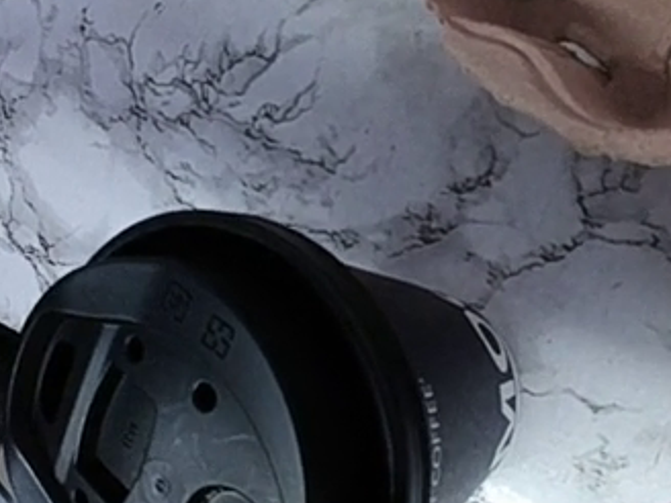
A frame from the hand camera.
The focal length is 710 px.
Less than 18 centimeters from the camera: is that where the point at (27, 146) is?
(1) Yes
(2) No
(2) No

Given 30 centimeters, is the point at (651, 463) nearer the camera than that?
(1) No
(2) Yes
(2) Yes

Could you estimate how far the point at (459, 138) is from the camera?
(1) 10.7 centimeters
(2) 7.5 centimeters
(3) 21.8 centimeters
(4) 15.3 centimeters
(3) 21.8 centimeters

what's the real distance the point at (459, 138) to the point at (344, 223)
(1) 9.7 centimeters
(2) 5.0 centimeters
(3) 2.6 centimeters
(2) 5.0 centimeters

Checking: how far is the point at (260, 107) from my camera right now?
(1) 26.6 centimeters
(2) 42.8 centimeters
(1) 26.6 centimeters

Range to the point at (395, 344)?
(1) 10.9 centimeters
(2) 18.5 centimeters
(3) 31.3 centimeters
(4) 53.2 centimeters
(1) 10.9 centimeters

